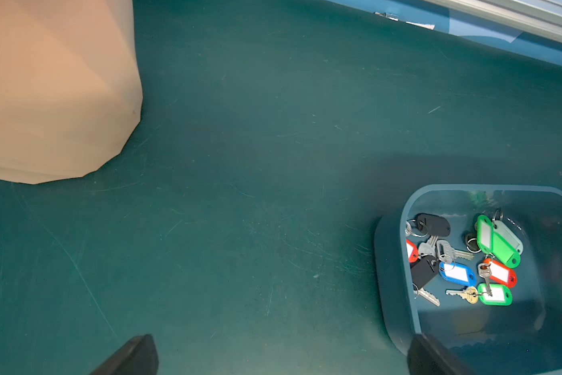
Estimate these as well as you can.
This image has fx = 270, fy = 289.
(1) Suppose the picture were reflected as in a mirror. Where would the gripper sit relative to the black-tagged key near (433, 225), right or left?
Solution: Right
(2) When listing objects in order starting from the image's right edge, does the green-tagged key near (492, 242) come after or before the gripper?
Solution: Before
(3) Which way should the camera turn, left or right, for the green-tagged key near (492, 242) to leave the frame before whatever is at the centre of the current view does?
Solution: Left
